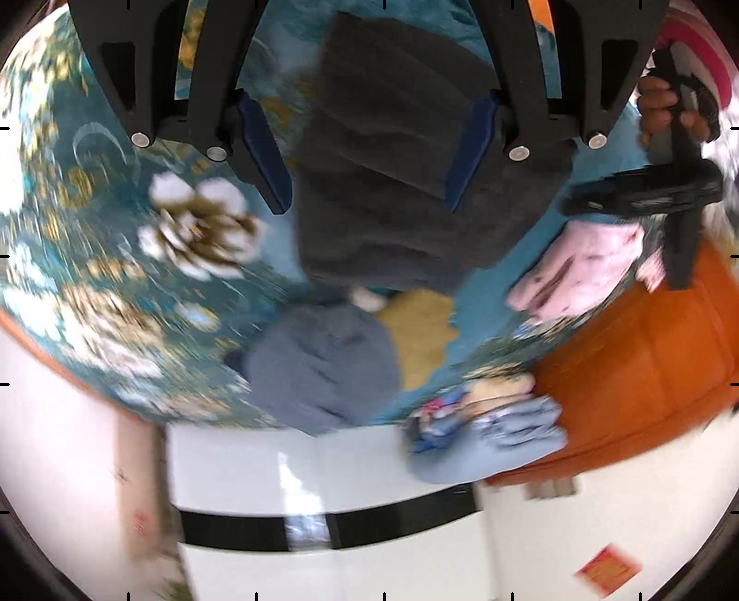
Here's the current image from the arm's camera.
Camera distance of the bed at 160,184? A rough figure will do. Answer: 21 centimeters
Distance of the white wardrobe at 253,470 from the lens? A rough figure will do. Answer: 137 centimeters
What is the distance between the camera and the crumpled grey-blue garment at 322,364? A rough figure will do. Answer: 39 centimeters
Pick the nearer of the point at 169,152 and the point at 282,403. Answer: The point at 169,152
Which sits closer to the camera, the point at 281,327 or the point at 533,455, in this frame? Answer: The point at 281,327
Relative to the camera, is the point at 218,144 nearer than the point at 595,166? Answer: Yes
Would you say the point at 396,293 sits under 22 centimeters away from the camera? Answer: No
